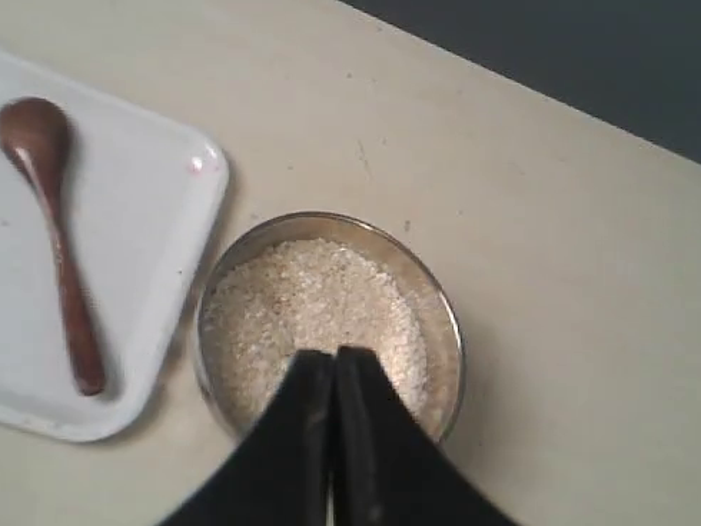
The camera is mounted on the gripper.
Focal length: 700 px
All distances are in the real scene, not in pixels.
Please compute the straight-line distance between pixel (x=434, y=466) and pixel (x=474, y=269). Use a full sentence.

Measured point to point, pixel (x=434, y=466) and pixel (x=474, y=269) are 39.8 centimeters apart.

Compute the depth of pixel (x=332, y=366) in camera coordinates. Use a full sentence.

In this image, the depth of pixel (x=332, y=366) is roughly 10.8 centimeters.

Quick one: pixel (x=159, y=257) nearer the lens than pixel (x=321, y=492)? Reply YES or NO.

NO

